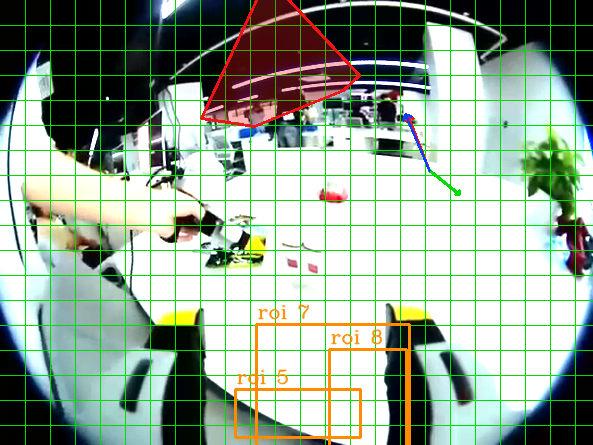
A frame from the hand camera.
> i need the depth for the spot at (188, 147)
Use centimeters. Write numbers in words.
Three hundred eighty centimetres.
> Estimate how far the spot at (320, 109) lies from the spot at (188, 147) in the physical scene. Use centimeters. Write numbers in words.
Three hundred fifty-seven centimetres.
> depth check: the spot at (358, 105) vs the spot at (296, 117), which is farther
The spot at (358, 105).
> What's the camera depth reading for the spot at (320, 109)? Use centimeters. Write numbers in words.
Four hundred seventy-two centimetres.
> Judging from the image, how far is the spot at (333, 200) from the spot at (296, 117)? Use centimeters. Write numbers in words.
Two hundred thirty centimetres.
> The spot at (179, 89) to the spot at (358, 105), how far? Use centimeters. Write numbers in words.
Four hundred thirty-one centimetres.
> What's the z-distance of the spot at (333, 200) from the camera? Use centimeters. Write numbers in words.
Twenty-five centimetres.
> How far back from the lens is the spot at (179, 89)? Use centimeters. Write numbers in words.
Three hundred twenty centimetres.
